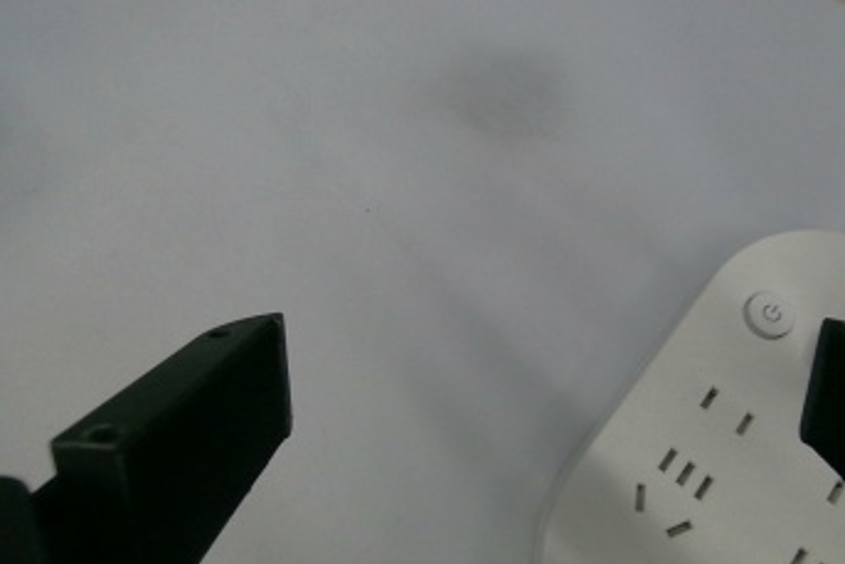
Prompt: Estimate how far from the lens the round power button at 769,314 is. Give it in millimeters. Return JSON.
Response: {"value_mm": 178}

